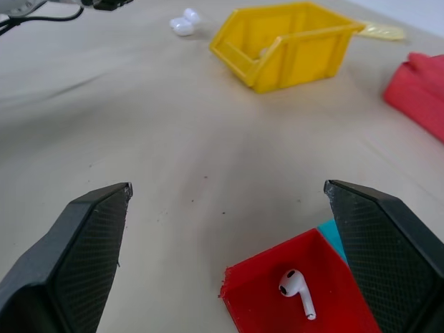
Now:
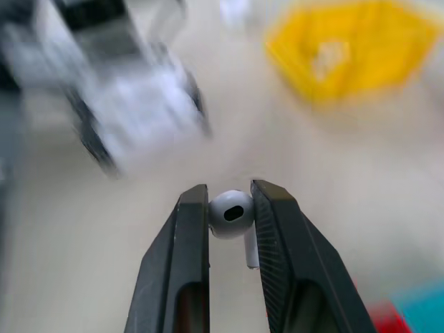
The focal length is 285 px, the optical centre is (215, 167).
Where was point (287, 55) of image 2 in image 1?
[230, 52]
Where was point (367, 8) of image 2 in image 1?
[295, 17]
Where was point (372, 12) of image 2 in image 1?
[300, 20]
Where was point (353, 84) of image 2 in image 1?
[290, 74]
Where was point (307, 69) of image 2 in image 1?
[248, 61]
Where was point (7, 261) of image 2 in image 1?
out of view
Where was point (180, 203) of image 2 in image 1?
on the gripper
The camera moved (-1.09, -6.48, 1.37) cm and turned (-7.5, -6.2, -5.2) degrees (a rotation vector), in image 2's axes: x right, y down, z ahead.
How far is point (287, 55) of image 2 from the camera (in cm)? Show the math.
Match in image 1: (230, 52)
Lens distortion: small
Corrected for the turn = (230, 52) rotated by (7.5, 6.2, 5.2) degrees = (276, 7)
Parallax in y = 7 - 55 = -48 px
Pixels from centre = 7 - 167 = -160 px
Depth = (focal length * move down - pixels from centre * move ahead) / parallax = (285 * (-6.48) - (-160) * 1.37) / (-48) = (-1846.8 - (-219.2)) / (-48) = -1627.6 / (-48) = 33.9 cm
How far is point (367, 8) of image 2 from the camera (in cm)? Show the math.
Match in image 1: (295, 17)
Lens distortion: small
Corrected for the turn = (295, 17) rotated by (7.5, 6.2, 5.2) degrees = (355, -32)
Parallax in y = -32 - 8 = -40 px
Pixels from centre = -32 - 167 = -199 px
Depth = (focal length * move down - pixels from centre * move ahead) / parallax = (285 * (-6.48) - (-199) * 1.37) / (-40) = (-1846.8 - (-272.63)) / (-40) = -1574.17 / (-40) = 39.4 cm
